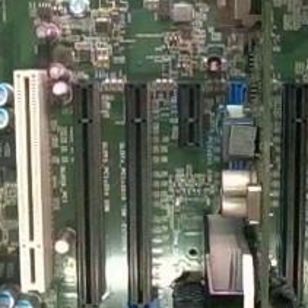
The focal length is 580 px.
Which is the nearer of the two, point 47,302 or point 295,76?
point 295,76

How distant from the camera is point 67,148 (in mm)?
234

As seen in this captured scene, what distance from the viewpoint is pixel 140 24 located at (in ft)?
0.735

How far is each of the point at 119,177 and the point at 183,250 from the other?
40 millimetres

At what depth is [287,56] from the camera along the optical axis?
0.221 meters

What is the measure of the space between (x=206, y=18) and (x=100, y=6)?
0.042m

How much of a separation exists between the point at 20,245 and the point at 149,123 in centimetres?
6.8

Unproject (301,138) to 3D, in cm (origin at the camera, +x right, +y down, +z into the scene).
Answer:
(5.8, -0.6, 22.2)

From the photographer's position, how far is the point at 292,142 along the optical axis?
0.223 m

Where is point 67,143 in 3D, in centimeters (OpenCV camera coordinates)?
(-3.4, -0.4, 23.3)

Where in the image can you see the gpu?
(232, 266)

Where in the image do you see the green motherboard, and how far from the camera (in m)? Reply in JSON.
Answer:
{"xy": [158, 56], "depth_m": 0.225}

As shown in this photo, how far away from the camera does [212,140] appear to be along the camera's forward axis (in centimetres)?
22.9

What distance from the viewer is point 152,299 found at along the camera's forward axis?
240mm

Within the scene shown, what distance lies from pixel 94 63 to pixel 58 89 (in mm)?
19

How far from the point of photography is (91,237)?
9.33 inches

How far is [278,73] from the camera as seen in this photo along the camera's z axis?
22.3 centimetres
